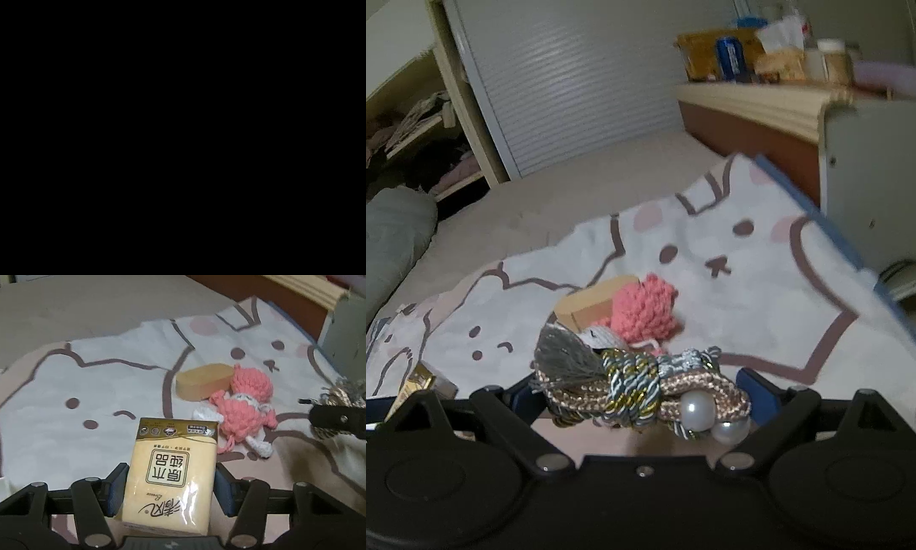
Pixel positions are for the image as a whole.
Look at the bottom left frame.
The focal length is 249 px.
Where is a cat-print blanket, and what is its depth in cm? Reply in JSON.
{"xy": [55, 394], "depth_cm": 32.0}
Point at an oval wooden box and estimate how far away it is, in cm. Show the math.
Position in the image: (203, 381)
Endpoints: (175, 390), (233, 374)
Size in pixels = sqrt((233 - 175)^2 + (390 - 374)^2) = 60 px
True size: about 8.3 cm
Depth = focal length * true size / size in pixels = 249 * 8.3 / 60 = 34.4 cm
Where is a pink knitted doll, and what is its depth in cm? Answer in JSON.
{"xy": [244, 408], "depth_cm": 26.3}
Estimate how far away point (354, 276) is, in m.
0.39
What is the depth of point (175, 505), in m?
0.12
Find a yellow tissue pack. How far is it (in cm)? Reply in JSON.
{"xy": [171, 464], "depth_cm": 13.7}
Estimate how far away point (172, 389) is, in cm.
33.6
